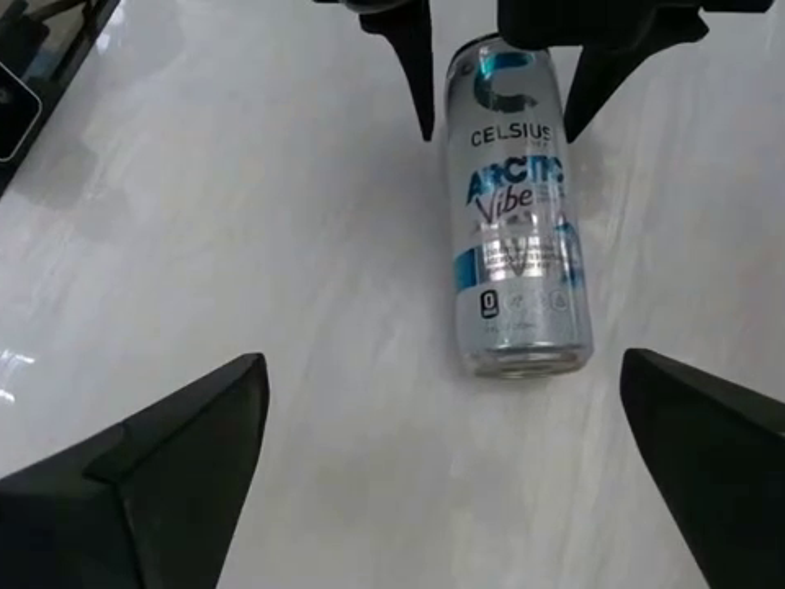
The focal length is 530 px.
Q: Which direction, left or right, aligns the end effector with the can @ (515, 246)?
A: Right.
